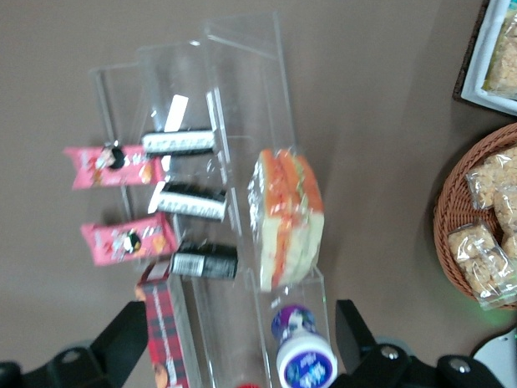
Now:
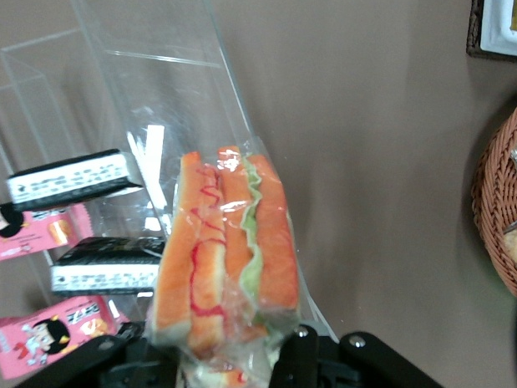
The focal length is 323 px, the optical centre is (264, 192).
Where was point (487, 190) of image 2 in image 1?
[442, 199]
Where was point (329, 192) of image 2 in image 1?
[331, 181]
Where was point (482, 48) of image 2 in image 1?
[462, 96]
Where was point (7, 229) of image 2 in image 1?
[113, 166]
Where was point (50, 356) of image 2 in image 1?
[126, 255]
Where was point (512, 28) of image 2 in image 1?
[483, 87]
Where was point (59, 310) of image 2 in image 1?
[137, 225]
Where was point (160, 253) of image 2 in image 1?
[222, 198]
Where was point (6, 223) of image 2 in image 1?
[113, 162]
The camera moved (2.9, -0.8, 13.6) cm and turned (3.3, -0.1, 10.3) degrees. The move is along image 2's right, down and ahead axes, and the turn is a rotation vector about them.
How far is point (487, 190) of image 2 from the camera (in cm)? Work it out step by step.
Same point in image 1: (442, 199)
Lens distortion: small
With the camera's turn undone = (442, 199) rotated by (-3.3, 0.1, -10.3) degrees = (443, 185)
Parallax in x = 443 - 487 = -44 px
Pixels from centre = 443 - 264 = 179 px
Depth = (focal length * move right - pixels from centre * move ahead) / parallax = (323 * 2.9 - 179 * 13.6) / (-44) = (936.7 - 2434.4) / (-44) = -1497.7 / (-44) = 34.0 cm
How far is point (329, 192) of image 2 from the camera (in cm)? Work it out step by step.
Same point in image 1: (331, 181)
Lens distortion: small
With the camera's turn undone = (331, 181) rotated by (-3.3, 0.1, -10.3) degrees = (330, 188)
Parallax in y = 188 - 192 = -4 px, too small to triangulate
Depth by eye ~ 37.1 cm
